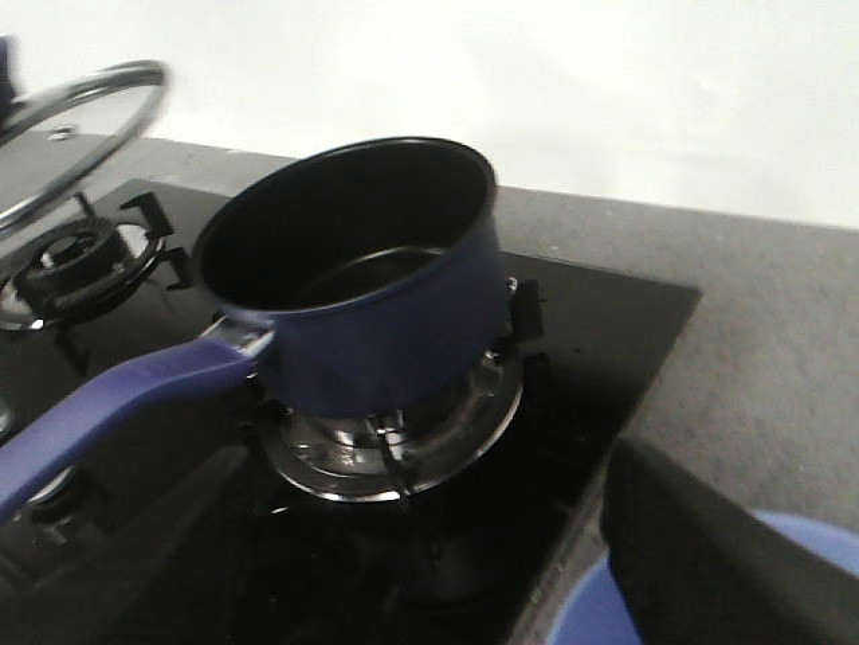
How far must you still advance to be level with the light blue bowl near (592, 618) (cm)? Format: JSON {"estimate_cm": 9.8}
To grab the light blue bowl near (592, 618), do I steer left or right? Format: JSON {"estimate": "right"}
